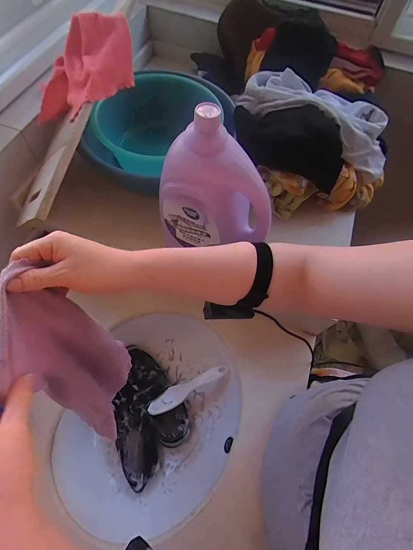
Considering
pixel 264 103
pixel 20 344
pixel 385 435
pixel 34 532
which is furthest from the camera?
pixel 264 103

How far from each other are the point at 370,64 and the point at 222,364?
0.814 meters

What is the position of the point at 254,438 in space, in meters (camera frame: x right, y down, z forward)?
(0.093, 0.318, 0.577)

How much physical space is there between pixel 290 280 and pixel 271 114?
39.9 centimetres

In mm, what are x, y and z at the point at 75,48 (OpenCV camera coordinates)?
(-240, -417, 544)

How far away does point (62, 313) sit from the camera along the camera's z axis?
0.332m

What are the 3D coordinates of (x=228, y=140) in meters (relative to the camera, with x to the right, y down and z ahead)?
(0.030, -0.185, 0.406)

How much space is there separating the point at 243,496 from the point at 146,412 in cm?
26.1

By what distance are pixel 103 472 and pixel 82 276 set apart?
52.7cm

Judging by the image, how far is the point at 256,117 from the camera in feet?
1.926

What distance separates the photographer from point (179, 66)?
37.50 inches

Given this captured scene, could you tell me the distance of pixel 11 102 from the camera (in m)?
0.603

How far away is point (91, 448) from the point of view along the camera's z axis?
0.643 metres

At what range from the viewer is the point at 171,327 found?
0.771m

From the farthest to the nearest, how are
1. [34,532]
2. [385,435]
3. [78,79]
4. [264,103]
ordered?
[264,103] > [78,79] > [385,435] > [34,532]

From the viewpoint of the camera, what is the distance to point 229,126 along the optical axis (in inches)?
25.82

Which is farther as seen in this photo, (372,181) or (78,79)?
(372,181)

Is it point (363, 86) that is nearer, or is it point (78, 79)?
point (78, 79)

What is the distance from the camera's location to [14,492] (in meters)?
0.233

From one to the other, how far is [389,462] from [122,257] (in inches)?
12.06

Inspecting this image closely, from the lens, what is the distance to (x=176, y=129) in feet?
2.722

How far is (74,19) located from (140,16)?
462 millimetres

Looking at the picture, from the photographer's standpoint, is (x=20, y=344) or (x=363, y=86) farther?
(x=363, y=86)
